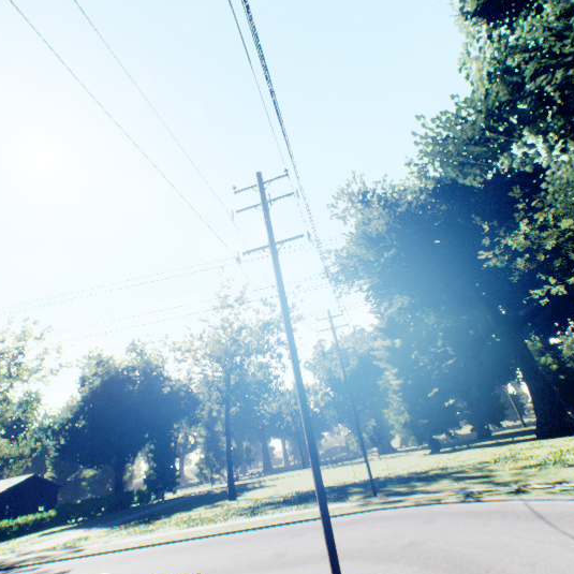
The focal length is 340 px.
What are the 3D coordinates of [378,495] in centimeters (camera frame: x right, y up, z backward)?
(550, -1263, -2087)

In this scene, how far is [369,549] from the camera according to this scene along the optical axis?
418 inches

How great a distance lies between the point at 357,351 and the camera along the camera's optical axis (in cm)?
7369

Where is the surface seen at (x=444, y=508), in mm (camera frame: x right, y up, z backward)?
(6556, -9228, -14441)

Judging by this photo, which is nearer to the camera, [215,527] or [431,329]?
[215,527]

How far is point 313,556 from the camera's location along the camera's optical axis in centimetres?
1105

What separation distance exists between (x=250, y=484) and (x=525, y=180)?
54.1 m

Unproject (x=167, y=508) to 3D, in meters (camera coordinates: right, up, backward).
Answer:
(-13.78, -25.55, -38.99)

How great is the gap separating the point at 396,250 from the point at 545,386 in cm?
2302

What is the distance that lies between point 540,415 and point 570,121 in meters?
33.7

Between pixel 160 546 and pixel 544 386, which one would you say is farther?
pixel 544 386

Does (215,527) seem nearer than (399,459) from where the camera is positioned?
Yes

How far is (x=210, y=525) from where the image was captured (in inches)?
804

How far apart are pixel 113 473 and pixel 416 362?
237 ft

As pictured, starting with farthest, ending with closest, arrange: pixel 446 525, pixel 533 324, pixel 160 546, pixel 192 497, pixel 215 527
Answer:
pixel 192 497, pixel 533 324, pixel 215 527, pixel 160 546, pixel 446 525

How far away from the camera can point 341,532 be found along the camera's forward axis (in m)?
13.4

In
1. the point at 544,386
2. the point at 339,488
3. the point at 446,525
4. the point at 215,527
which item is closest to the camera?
the point at 446,525

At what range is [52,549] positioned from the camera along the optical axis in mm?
22962

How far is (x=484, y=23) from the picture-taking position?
51.9 ft

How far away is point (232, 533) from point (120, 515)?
32895 millimetres

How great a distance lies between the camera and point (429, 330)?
51.6 m

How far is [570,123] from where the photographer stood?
1780 cm

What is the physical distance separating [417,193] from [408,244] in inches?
236
